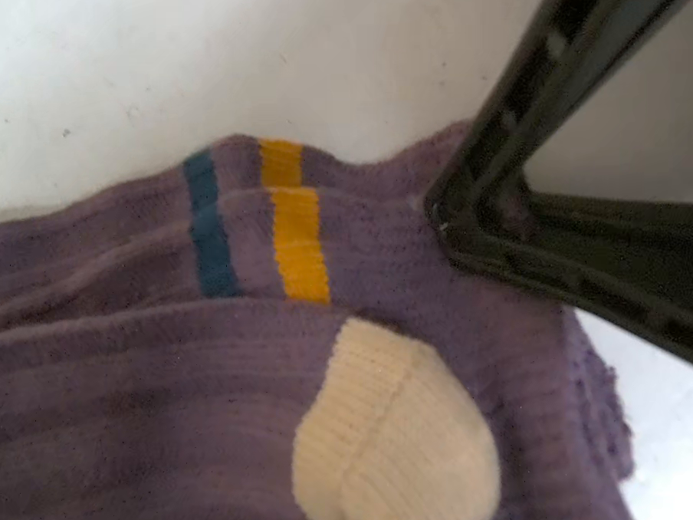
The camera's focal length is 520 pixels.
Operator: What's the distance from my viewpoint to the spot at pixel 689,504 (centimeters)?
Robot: 9.3 cm
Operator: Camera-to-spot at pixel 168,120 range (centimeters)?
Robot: 12.8 cm
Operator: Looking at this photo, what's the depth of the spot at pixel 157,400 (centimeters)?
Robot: 10.4 cm
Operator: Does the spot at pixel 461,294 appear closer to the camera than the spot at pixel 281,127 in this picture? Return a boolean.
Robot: True
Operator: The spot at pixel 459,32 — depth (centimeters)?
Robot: 11.8 cm
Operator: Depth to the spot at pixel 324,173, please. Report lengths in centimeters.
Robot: 11.4 cm
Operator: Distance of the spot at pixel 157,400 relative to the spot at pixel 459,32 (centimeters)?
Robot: 9.9 cm
